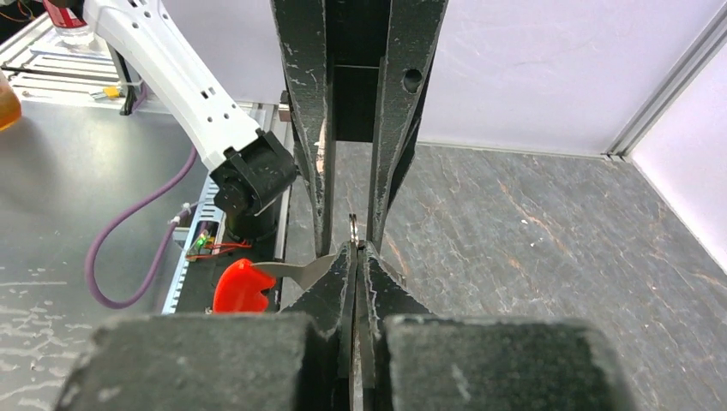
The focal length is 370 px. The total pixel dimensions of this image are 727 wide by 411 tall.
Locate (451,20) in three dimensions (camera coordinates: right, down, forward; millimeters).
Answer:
(152, -315, 623)

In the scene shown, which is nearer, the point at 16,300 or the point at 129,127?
the point at 16,300

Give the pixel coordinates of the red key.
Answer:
[240,288]

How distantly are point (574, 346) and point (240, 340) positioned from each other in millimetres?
29

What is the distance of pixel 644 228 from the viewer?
642 mm

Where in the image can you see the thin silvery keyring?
(352, 223)

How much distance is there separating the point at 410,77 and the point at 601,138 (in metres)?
0.864

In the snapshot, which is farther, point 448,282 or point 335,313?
point 448,282

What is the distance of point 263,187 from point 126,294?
0.209 meters

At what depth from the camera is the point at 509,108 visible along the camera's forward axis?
759 mm

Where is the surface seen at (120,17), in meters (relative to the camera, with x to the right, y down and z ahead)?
(-0.230, -0.180, 0.350)

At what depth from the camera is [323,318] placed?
0.075m

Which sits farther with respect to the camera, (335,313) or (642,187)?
(642,187)

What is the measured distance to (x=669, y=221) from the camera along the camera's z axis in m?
0.664

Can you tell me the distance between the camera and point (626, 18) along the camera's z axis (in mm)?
629

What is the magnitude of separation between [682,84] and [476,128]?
0.386 meters

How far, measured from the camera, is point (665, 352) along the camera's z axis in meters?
0.481

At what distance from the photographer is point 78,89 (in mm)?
667

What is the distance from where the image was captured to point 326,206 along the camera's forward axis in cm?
15.6
